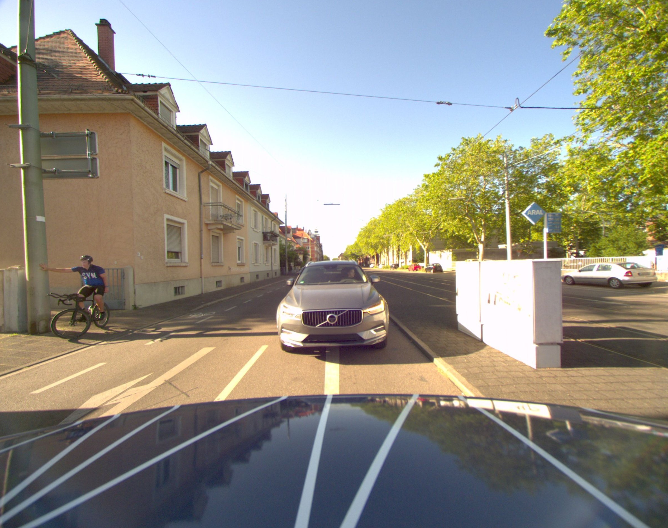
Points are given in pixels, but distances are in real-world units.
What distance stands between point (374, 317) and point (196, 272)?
12.3m

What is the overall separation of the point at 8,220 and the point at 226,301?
807 cm

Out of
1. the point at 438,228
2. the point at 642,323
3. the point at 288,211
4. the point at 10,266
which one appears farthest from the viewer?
the point at 438,228

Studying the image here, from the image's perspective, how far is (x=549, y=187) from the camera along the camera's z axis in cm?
2470

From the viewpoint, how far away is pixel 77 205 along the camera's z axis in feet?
29.8

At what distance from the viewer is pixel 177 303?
11.3 m

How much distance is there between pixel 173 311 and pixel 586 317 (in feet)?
43.0

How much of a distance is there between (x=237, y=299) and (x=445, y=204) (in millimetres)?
23283

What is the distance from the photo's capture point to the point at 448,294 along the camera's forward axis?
38.9 ft

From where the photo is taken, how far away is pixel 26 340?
18.4ft

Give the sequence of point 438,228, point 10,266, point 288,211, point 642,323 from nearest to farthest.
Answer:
point 642,323 < point 10,266 < point 288,211 < point 438,228

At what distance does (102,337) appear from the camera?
6.24 meters

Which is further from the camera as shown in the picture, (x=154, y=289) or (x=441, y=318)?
(x=154, y=289)

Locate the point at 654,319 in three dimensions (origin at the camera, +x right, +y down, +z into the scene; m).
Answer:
(7.86, 1.38, 6.37)

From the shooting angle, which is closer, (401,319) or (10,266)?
(401,319)

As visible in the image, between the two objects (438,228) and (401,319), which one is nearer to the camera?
(401,319)

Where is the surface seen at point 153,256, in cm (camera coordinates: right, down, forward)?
(-738, -31, 1023)

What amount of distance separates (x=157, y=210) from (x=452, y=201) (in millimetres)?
26780

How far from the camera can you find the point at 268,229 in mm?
28998

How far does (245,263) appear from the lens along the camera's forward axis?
20892mm

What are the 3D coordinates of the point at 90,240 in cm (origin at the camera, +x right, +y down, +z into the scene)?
(-882, -83, 908)

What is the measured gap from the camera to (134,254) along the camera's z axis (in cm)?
924

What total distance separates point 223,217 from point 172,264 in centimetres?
469
